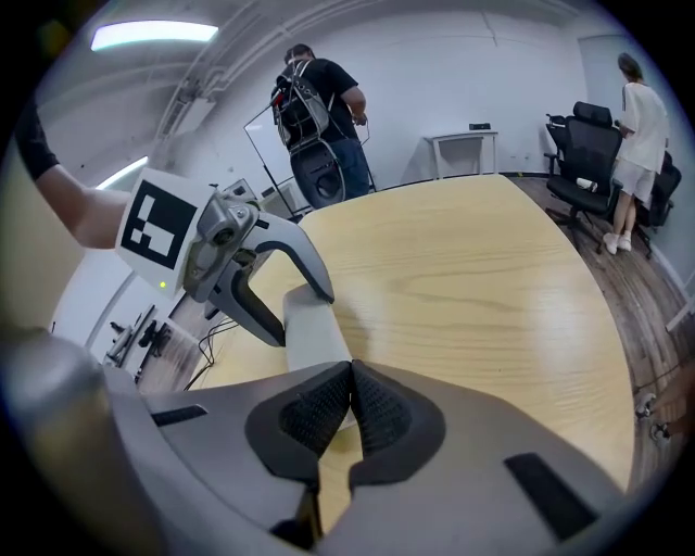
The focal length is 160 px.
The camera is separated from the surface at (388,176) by 99.5 in.
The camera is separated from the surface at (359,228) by 13.1 in.
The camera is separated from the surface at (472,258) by 6.9 in.
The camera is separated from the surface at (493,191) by 10.0 in.
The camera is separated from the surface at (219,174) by 114.0 in.
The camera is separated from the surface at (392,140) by 82.3 in.
